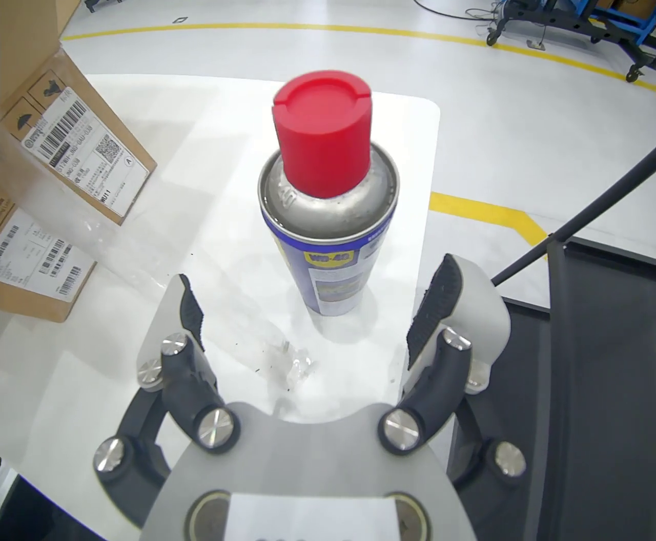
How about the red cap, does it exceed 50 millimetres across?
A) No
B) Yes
A
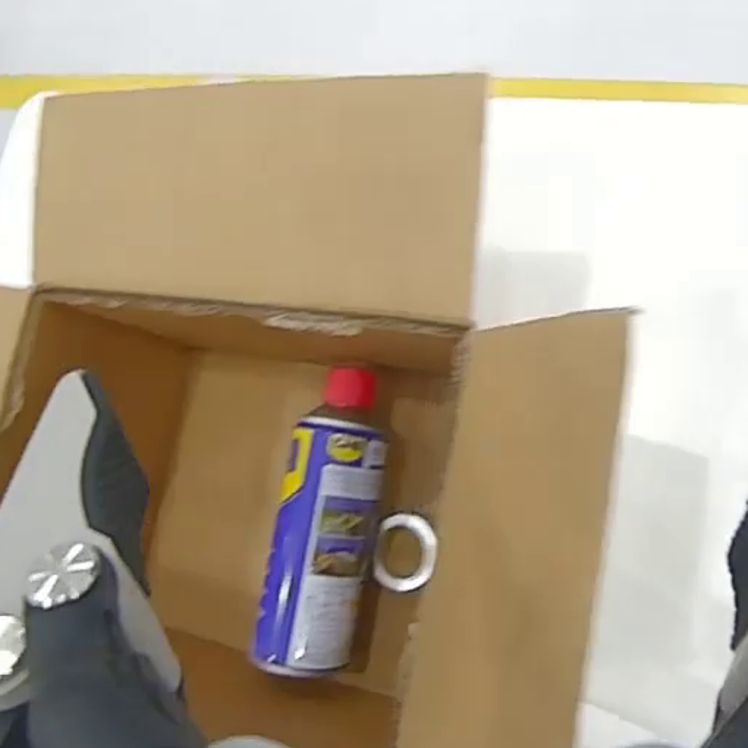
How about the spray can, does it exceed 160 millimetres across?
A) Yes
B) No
B
